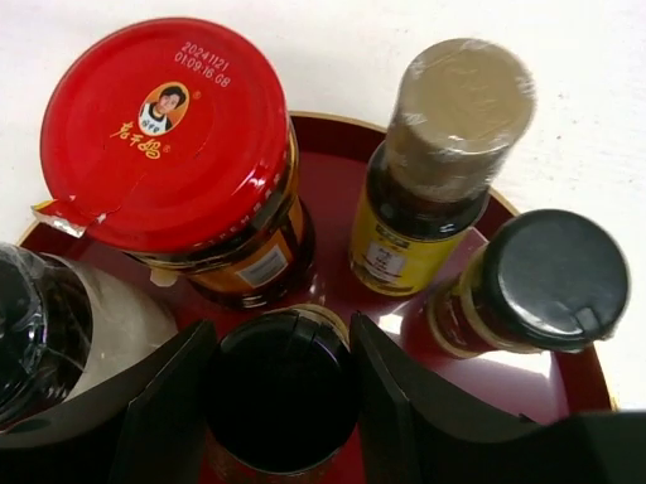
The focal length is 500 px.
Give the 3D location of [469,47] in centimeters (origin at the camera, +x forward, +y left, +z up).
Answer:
(10.8, -3.1, 4.1)

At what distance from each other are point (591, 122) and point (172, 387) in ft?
0.852

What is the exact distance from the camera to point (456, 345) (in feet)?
0.722

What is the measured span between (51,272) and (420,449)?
0.435 feet

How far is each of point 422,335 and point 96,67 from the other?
18.1 centimetres

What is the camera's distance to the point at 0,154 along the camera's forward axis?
0.908ft

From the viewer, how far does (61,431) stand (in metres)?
0.066

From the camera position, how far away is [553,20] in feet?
0.937

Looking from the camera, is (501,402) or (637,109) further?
(637,109)

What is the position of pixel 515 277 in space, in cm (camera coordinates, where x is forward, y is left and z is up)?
(14.1, -5.4, -1.0)

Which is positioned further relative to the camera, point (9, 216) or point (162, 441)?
point (9, 216)

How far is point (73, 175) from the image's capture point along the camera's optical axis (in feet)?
0.399

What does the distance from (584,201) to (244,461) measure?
0.726 feet

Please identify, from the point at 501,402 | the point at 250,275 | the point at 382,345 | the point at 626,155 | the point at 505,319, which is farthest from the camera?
the point at 626,155

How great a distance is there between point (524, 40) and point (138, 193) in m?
0.247

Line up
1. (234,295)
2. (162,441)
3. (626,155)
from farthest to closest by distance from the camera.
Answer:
(626,155) → (234,295) → (162,441)

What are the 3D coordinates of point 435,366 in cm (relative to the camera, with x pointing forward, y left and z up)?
(23.9, -5.4, -6.0)

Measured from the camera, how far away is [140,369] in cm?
10.0

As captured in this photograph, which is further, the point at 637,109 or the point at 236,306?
the point at 637,109

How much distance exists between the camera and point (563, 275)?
0.141 metres

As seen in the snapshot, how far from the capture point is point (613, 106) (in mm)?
272

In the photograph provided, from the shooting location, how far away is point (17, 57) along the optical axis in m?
0.293

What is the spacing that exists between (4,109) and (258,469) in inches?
10.80
